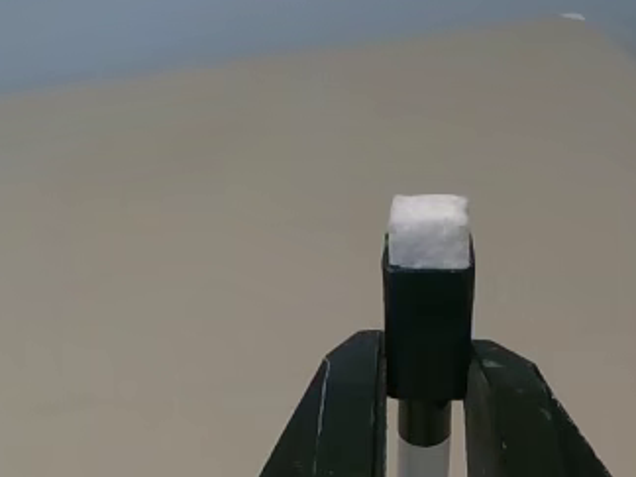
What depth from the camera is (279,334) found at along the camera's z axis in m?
0.48

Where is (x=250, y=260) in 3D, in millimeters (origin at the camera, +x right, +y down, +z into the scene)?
(-47, 15, 558)

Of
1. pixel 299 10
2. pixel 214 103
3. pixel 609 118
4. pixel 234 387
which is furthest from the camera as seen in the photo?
pixel 299 10

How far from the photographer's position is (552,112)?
70.8cm

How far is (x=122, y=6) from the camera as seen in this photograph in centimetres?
129.1

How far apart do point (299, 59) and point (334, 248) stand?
0.44m

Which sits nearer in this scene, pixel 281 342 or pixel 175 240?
pixel 281 342

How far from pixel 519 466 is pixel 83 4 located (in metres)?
1.32

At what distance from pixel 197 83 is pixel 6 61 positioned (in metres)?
0.57

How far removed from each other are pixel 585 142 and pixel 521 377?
0.58 metres

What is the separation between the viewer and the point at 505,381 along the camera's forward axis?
0.11 metres

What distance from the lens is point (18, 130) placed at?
856 millimetres

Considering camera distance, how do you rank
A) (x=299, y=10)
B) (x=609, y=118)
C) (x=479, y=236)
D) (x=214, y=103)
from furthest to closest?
(x=299, y=10) > (x=214, y=103) > (x=609, y=118) > (x=479, y=236)

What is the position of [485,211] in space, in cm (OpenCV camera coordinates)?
(12.5, -2.1, 57.2)

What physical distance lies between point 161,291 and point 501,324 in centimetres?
23.2

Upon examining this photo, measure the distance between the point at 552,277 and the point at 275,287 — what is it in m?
0.18

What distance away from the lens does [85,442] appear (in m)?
0.42

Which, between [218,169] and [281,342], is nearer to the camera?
[281,342]

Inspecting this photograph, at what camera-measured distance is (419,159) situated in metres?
0.66

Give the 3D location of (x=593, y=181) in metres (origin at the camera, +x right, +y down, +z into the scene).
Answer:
(0.212, -0.044, 0.588)

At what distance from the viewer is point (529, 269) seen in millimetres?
501

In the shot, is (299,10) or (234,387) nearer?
(234,387)

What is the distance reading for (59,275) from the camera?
22.68 inches
